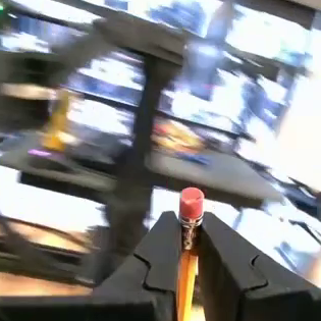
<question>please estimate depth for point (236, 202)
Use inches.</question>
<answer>34.7 in</answer>
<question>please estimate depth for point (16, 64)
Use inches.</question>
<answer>8.7 in</answer>
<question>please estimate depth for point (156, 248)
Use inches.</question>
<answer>3.0 in</answer>
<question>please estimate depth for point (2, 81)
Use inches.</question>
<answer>8.4 in</answer>
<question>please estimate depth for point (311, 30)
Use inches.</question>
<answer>102.0 in</answer>
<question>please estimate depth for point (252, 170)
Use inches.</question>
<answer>45.0 in</answer>
